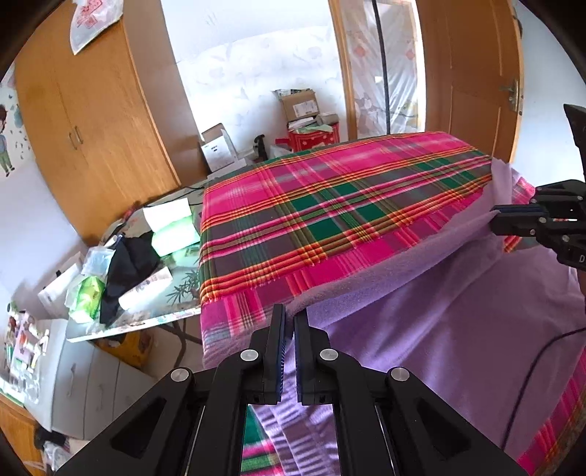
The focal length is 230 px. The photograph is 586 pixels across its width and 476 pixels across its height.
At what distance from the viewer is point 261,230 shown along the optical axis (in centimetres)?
32.9

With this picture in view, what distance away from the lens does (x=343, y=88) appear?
1.105 m

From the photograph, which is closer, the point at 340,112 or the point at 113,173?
the point at 113,173

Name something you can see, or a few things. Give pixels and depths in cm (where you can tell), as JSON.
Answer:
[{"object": "wooden wardrobe", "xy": [98, 121]}, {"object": "purple garment", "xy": [421, 329], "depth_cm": 16.8}, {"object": "cluttered side table", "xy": [139, 323], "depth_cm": 39.6}]

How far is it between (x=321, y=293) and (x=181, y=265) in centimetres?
46.2

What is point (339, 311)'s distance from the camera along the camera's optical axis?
131 millimetres

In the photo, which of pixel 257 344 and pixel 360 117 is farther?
pixel 360 117

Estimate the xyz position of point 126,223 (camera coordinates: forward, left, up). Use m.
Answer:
(0.735, 0.669, 0.118)

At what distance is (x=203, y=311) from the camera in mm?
247

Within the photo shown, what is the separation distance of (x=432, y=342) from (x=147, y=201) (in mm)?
1121

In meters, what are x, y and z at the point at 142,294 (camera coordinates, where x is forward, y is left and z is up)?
(0.432, 0.344, -0.098)

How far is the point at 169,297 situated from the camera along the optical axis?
0.435 metres

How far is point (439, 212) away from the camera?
29.2 centimetres

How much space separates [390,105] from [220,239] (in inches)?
72.33

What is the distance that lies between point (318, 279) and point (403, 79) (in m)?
1.934

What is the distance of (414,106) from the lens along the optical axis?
4.628ft

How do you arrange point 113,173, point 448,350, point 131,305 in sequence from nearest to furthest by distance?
point 448,350, point 131,305, point 113,173

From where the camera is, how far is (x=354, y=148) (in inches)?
19.28
